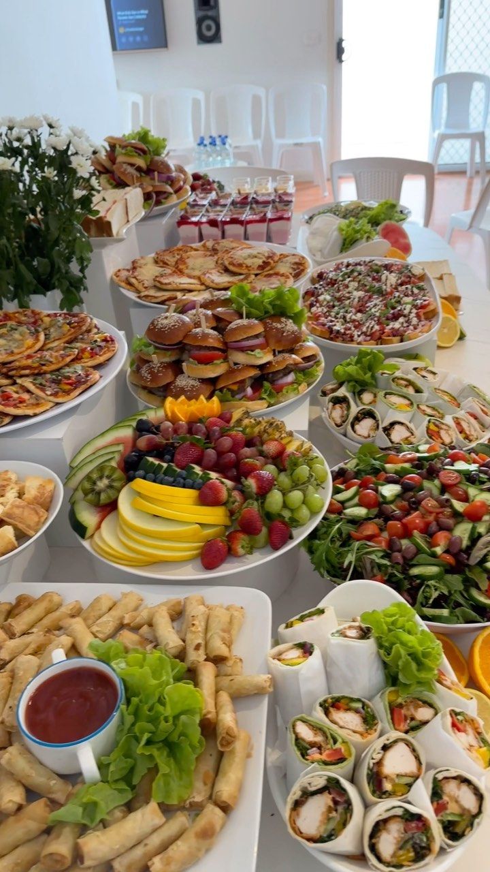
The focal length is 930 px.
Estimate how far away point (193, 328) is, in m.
1.439
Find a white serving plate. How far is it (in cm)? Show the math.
Position in the image: (196, 245)
Endpoints: (124, 296), (307, 255)
Size in the image = sqrt((307 - 124)^2 + (296 - 255)^2) = 188 px
Physical size ≈ 39.0 cm
Depth = focal length * physical size / size in the image = 930 * 39.0 / 188 = 192.9 cm
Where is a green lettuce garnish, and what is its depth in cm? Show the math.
Position in the image: (144, 734)
Endpoints: (95, 825), (170, 657)
Size in the image = sqrt((170 - 95)^2 + (825 - 657)^2) = 184 px
Physical size ≈ 15.7 cm
Depth = focal length * physical size / size in the image = 930 * 15.7 / 184 = 79.4 cm
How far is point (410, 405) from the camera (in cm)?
143.2
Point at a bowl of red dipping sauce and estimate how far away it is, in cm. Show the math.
Position in the image: (72, 714)
Endpoints: (60, 774), (83, 659)
Size in the image = sqrt((83 - 60)^2 + (774 - 659)^2) = 117 px
Physical size ≈ 10.0 cm
Depth = focal length * physical size / size in the image = 930 * 10.0 / 117 = 79.5 cm
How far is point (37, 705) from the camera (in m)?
0.799
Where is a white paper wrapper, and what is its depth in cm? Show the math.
Position in the image: (351, 828)
Endpoints: (303, 774), (357, 853)
Size in the image = sqrt((357 - 303)^2 + (853 - 774)^2) = 96 px
Physical size ≈ 8.1 cm
Depth = focal length * physical size / size in the image = 930 * 8.1 / 96 = 78.5 cm
